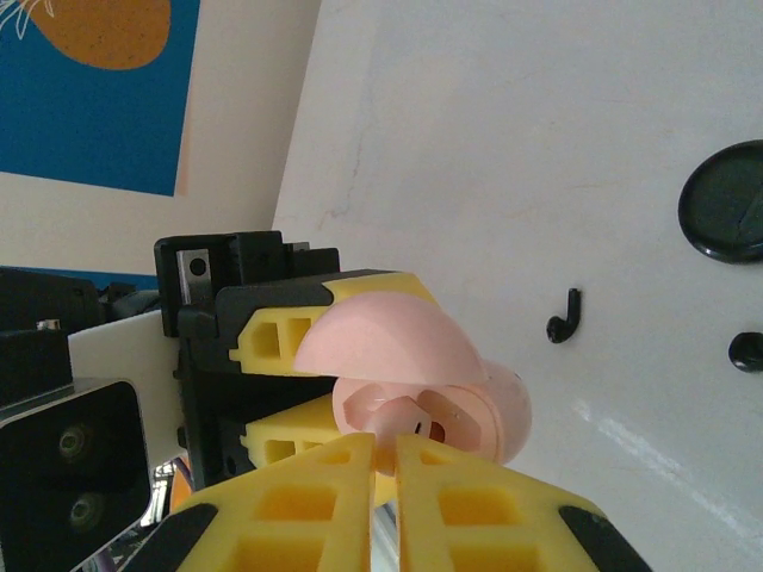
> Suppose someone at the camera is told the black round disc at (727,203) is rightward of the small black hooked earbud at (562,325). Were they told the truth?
yes
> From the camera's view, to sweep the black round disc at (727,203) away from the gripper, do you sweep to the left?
no
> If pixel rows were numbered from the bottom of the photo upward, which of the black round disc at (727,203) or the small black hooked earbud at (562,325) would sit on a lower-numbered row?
the small black hooked earbud
